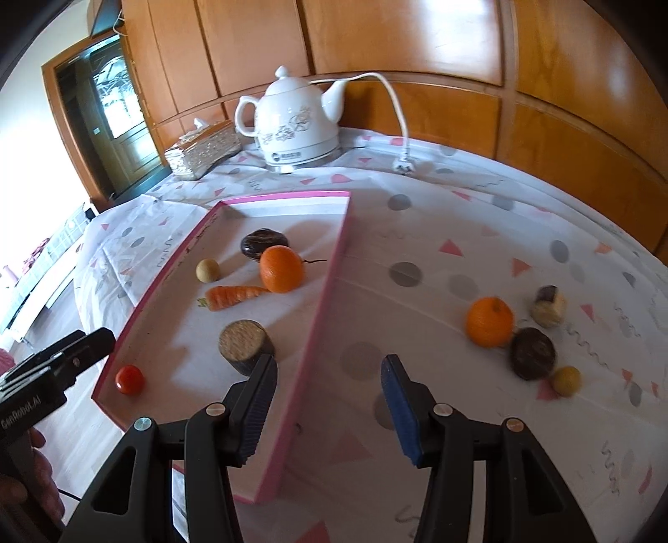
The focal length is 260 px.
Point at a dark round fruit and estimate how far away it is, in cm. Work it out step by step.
Pixel: (263, 238)
Edge pixels: (242, 252), (282, 233)
Span in the image = √((282 − 242)² + (252 − 233)²) = 44 px
Physical span ≈ 4.3 cm
Distance from the camera = focal length × physical span ÷ span in the image = 260 × 4.3 ÷ 44 = 25.4 cm
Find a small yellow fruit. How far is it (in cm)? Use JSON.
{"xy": [207, 270], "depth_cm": 23.6}
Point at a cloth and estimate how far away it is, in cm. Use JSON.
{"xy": [464, 229], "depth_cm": 25.5}
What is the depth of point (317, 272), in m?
0.236
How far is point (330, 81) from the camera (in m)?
0.389
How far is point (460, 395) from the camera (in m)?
0.150
